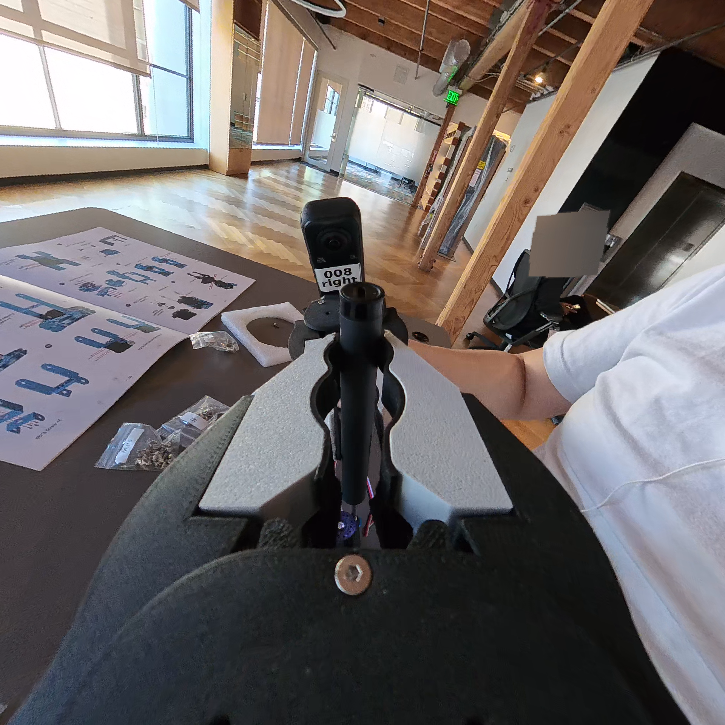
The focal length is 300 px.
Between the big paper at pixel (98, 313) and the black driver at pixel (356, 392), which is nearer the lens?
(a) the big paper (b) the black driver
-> (b)
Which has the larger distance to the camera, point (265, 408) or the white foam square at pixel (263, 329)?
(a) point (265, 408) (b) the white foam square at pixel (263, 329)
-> (b)
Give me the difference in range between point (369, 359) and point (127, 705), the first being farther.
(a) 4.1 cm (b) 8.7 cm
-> (b)
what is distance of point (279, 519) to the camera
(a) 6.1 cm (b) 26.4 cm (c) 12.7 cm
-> (a)
